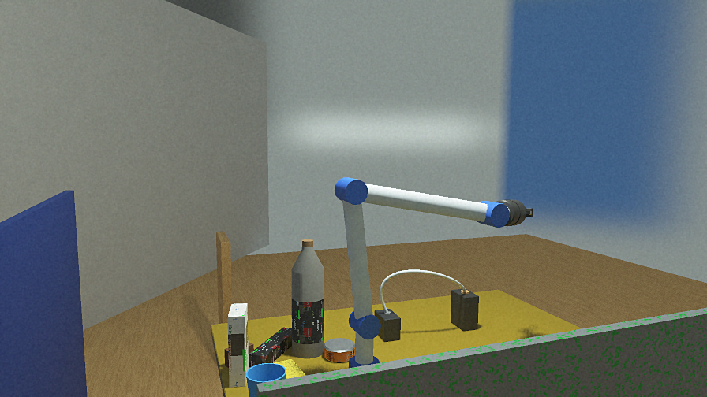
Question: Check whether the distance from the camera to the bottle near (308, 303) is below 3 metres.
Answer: yes

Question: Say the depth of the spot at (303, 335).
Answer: About 1.27 metres from the camera.

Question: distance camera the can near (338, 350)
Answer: Its depth is about 1.25 metres.

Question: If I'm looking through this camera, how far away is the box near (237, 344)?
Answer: Somewhere near 1.12 metres.

